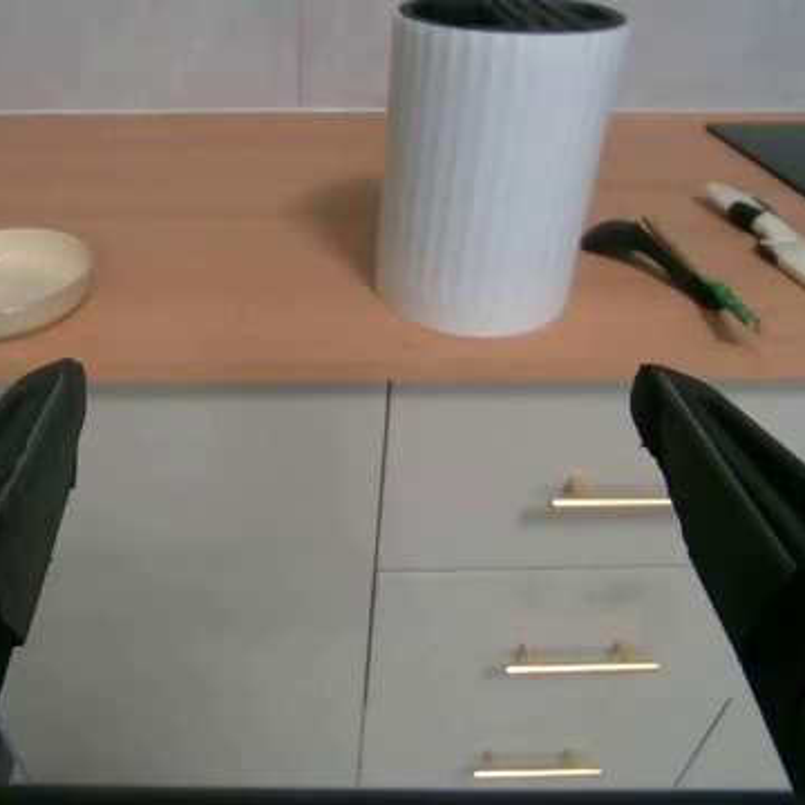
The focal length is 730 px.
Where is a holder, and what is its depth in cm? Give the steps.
Pixel: (502, 164)
Opposite edges: (385, 159), (594, 173)
Size in the image = √((594 - 385)² + (173 - 159)²) = 209 px
Actual size ≈ 12.9 cm
Distance from the camera = focal length × actual size / size in the image = 730 × 12.9 / 209 = 45.1 cm
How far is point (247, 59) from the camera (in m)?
0.887
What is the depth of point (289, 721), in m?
0.799
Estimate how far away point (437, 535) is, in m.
0.598
